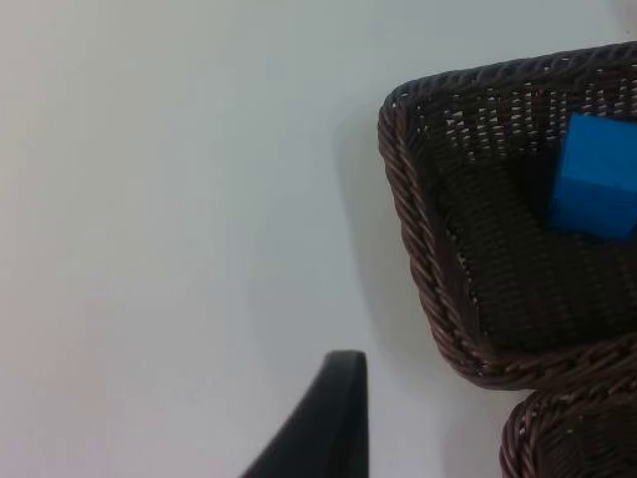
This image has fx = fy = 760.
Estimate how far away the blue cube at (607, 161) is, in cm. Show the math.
True size: about 6.8 cm
Edge pixels: (593, 234), (616, 121)
Apparent size = sqrt((616 - 593)^2 + (234 - 121)^2) = 115 px
Distance = focal length * true size / apparent size = 760 * 6.8 / 115 = 44.9 cm
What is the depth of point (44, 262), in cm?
46.2
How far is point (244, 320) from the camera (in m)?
0.447
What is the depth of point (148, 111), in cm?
52.2
